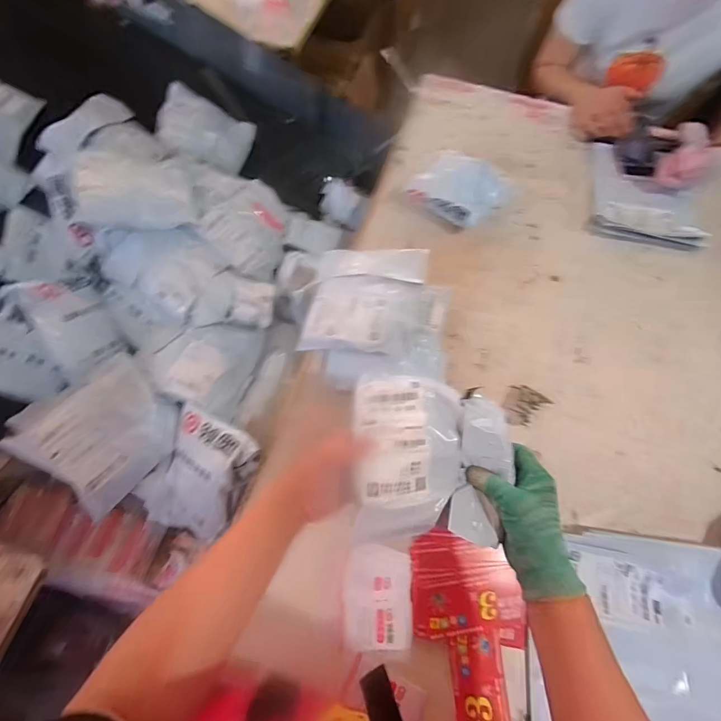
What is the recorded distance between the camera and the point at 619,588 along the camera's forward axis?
0.497 m

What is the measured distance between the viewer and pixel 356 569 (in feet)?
1.640

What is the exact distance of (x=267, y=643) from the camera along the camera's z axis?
0.440 metres

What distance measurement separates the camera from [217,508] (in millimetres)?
536

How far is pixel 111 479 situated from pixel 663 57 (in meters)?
1.324

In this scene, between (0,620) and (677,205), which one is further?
(677,205)

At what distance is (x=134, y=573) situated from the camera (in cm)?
60.4

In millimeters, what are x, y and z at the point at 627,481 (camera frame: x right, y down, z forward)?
(410, 185, 562)

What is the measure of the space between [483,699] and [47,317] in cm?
84.2

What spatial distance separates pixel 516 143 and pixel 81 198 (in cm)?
83.7

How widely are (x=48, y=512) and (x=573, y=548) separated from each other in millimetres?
806

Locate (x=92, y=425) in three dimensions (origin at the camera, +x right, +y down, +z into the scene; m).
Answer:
(-0.424, 0.102, 0.581)

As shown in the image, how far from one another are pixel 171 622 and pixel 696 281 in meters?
0.910

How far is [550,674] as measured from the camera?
32.8 cm

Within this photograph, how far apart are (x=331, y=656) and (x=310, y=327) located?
1.450 ft

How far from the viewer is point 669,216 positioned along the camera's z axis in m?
0.721

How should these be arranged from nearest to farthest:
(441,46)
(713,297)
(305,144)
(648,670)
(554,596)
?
(554,596), (648,670), (713,297), (305,144), (441,46)

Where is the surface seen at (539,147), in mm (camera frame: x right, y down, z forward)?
(377, -448, 772)

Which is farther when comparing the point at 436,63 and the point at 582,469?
the point at 436,63

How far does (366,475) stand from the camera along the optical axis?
384 mm

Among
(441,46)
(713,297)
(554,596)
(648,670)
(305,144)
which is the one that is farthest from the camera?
(441,46)

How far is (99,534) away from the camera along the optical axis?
0.607 m
